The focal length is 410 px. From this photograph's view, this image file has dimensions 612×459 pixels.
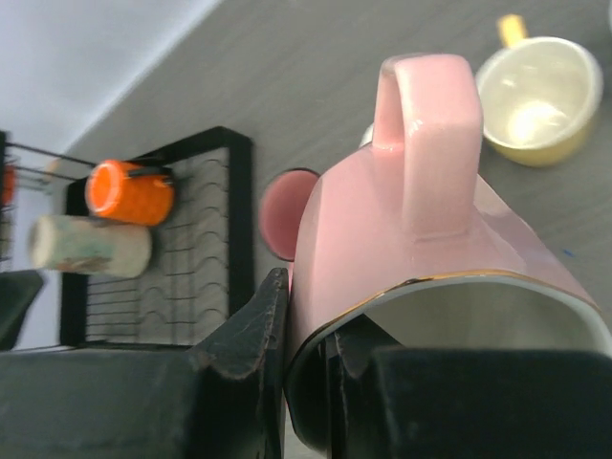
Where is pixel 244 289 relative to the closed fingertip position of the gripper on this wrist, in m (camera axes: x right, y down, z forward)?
(-0.074, 0.052, 0.347)

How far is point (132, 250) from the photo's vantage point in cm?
62.7

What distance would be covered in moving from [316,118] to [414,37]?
145mm

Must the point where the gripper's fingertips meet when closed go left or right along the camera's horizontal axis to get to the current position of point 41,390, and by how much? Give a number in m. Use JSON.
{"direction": "left", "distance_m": 0.021}

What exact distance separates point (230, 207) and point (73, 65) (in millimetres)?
471

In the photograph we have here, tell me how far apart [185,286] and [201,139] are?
0.21 metres

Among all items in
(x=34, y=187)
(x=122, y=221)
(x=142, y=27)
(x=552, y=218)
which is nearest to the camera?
(x=552, y=218)

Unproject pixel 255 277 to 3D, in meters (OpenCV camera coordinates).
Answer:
(-0.064, 0.062, 0.529)

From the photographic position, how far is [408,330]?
0.15 m

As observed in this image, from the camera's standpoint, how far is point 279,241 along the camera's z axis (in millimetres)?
394

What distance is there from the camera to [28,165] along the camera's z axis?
37.10 inches

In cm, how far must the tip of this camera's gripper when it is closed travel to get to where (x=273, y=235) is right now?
25.0

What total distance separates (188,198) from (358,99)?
11.20 inches

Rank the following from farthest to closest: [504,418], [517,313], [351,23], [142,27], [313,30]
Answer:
1. [142,27]
2. [313,30]
3. [351,23]
4. [517,313]
5. [504,418]

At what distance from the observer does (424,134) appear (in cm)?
7.9

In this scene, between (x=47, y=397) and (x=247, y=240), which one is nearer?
(x=47, y=397)

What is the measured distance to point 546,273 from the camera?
0.297ft

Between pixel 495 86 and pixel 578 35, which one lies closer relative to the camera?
pixel 495 86

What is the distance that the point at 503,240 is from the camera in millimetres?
94

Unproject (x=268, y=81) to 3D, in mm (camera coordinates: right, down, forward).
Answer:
(-52, -205, 577)

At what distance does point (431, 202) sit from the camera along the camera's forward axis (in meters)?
0.09

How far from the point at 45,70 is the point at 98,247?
0.36 meters

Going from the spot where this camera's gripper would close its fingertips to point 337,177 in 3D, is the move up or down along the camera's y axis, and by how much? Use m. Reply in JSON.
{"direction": "up", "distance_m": 0.037}

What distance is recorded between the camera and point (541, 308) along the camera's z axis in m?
0.12

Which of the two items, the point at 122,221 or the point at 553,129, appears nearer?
the point at 553,129

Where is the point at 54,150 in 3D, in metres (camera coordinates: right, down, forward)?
(-0.553, -0.173, 0.915)

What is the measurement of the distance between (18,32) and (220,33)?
311 millimetres
